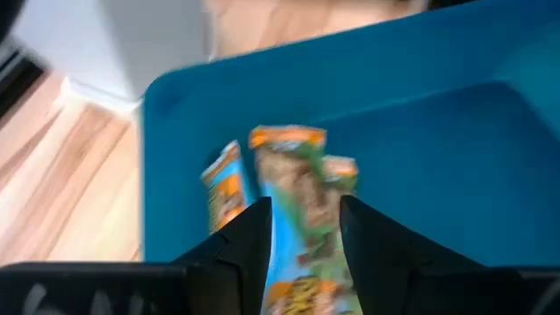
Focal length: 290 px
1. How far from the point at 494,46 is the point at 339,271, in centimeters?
around 17 cm
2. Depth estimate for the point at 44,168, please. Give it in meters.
around 0.21 m
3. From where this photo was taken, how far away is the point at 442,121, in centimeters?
around 20 cm
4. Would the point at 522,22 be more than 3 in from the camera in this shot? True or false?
true
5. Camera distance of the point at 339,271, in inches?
around 5 in
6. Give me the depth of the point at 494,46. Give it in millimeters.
around 182 mm
